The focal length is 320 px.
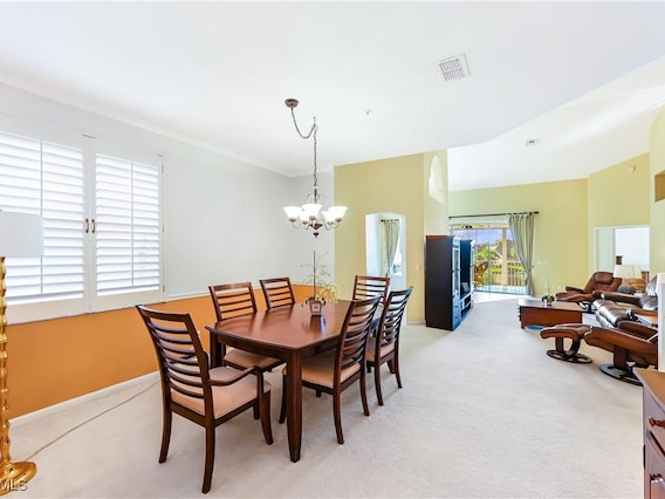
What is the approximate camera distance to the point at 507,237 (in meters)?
9.21

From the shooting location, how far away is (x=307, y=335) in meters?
2.41

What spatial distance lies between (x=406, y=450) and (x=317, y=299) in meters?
1.44

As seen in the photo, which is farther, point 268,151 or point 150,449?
point 268,151

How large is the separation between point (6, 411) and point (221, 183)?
3184 mm

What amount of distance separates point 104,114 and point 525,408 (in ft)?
15.8

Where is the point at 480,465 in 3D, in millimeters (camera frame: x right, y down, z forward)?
(969, 1421, 2132)

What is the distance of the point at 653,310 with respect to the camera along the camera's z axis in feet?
15.2

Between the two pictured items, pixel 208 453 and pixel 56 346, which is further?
pixel 56 346

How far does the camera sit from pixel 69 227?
279 cm

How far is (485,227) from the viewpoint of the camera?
377 inches

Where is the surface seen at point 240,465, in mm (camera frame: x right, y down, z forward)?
(-617, 1438, 2095)

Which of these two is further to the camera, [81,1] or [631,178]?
[631,178]

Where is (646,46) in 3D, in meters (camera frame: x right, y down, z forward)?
(2.19, -1.42, 2.31)

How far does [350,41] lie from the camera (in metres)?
2.16

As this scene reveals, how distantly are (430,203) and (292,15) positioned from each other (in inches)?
169

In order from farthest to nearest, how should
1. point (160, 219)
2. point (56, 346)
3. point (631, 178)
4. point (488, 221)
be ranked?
point (488, 221) → point (631, 178) → point (160, 219) → point (56, 346)

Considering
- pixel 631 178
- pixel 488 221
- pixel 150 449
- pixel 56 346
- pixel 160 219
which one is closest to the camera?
pixel 150 449

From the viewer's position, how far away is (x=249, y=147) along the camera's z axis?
14.1 ft

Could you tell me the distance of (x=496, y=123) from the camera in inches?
143

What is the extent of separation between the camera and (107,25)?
76.6 inches

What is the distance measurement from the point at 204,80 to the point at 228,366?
2418 mm

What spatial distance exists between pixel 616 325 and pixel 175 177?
5888mm
